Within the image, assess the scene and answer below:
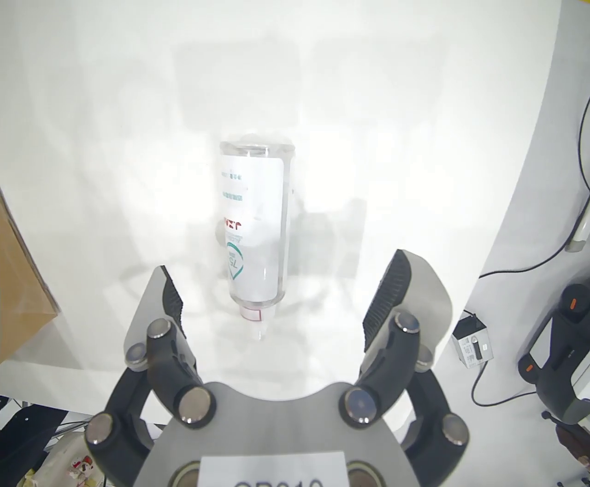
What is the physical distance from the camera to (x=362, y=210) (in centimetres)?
14.8

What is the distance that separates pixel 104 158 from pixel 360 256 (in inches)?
7.29

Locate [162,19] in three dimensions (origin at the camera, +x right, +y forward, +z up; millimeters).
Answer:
(-66, 108, 114)

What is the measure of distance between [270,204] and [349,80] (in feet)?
0.263

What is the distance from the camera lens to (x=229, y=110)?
12.6 cm

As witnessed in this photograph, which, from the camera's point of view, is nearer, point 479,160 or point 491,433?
point 479,160

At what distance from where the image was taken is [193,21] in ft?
0.355

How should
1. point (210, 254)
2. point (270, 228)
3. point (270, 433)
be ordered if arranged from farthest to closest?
point (210, 254) > point (270, 228) > point (270, 433)

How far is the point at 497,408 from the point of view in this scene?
114.1cm

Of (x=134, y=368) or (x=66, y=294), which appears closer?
(x=134, y=368)

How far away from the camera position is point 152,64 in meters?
0.117

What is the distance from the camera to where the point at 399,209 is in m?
0.146

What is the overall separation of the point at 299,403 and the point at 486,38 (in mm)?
189

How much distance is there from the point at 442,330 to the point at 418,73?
12.8cm

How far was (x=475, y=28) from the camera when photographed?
10.3cm

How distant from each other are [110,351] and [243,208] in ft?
0.752

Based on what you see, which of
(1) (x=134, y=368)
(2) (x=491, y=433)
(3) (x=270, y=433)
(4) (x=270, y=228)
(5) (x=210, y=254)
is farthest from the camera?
(2) (x=491, y=433)

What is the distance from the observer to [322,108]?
0.405 ft

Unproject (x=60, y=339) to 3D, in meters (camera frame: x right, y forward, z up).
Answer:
(-0.236, 0.215, -0.107)

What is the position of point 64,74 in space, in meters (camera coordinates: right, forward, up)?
(-0.133, 0.119, 0.096)

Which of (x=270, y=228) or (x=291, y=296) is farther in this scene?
(x=291, y=296)

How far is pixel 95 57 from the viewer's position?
0.116 meters

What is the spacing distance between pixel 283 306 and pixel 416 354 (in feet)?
0.422
